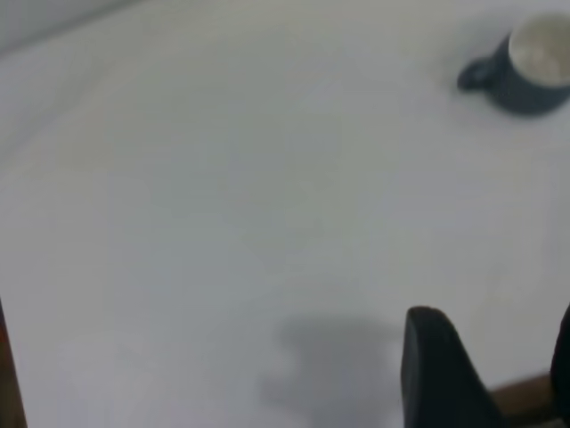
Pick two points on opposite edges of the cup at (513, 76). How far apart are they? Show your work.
Physical size ≈ 8.5 cm
Endpoints: (513, 30), (513, 112)
Size in the image = 112 - 30 = 82 px
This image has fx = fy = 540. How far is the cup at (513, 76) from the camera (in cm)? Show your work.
Distance from the camera = focal length * physical size / size in the image = 540 * 8.5 / 82 = 56.0 cm
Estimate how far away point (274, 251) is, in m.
0.597
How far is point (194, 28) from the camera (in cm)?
66.0
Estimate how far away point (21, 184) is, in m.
0.653
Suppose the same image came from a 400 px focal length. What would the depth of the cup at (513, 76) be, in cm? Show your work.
Distance from the camera = focal length * physical size / size in the image = 400 * 8.5 / 82 = 41.5 cm
